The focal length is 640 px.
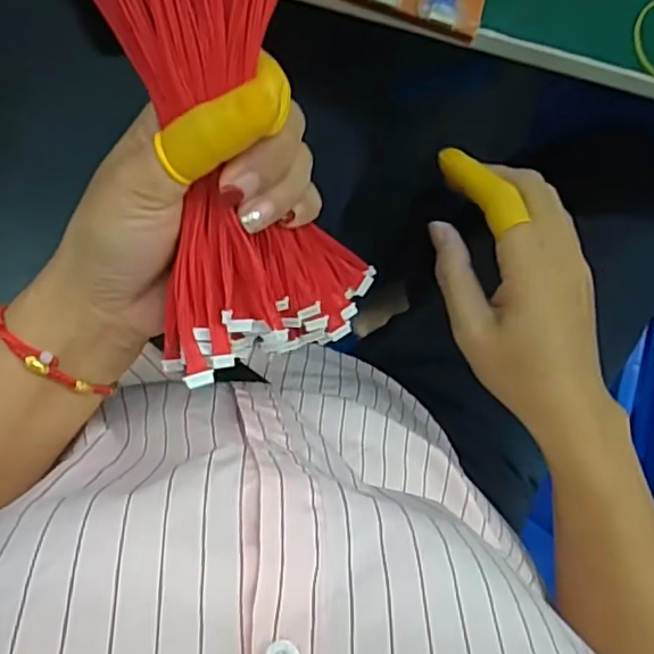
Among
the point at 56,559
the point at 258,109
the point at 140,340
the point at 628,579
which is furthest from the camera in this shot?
the point at 628,579

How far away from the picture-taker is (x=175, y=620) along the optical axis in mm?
189

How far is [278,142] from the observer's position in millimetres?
253

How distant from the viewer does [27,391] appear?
285mm

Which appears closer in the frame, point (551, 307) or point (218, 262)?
point (218, 262)

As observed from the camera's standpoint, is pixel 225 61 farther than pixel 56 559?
Yes

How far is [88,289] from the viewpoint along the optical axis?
27.2cm

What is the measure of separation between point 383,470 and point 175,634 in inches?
7.00

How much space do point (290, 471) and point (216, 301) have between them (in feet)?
0.253

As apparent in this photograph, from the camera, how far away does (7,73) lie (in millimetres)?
1032

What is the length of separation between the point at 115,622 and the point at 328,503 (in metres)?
0.083

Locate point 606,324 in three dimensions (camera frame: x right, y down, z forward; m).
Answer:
(0.268, -0.002, 0.614)

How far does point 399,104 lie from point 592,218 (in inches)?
10.13

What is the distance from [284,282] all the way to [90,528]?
5.21 inches

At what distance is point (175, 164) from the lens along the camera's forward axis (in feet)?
0.804

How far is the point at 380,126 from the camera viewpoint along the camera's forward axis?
760mm

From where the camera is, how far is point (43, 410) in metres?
0.294

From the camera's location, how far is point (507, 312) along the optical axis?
13.19 inches

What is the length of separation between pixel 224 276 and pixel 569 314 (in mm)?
174

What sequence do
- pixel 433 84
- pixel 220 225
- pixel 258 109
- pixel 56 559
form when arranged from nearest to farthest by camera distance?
pixel 56 559 → pixel 258 109 → pixel 220 225 → pixel 433 84

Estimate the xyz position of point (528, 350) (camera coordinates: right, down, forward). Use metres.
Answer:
(0.105, 0.013, 0.335)

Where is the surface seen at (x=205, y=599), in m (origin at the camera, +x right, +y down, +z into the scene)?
(-0.038, 0.084, 0.196)

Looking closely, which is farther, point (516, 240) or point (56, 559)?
point (516, 240)
